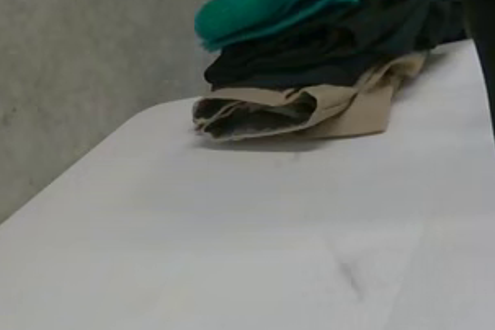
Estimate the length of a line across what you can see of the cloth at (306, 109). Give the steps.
Physical size ≈ 22.0 cm
Opposite edges: (196, 130), (393, 93)
Apparent size = √((393 − 196)² + (130 − 93)²) = 200 px
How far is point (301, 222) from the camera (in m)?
0.51
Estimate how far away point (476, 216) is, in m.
0.43
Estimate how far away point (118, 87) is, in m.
1.00
